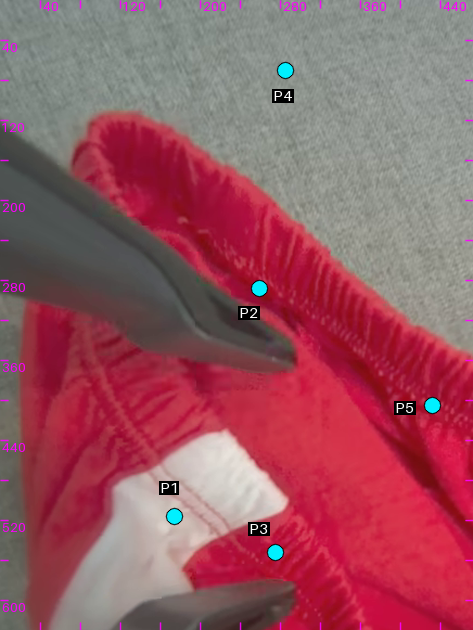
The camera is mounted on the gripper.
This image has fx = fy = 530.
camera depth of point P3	3.9 inches.
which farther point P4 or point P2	Point P4.
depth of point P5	4.3 inches.
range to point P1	3.9 inches.
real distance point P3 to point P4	5.0 inches.
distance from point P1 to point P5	2.3 inches.
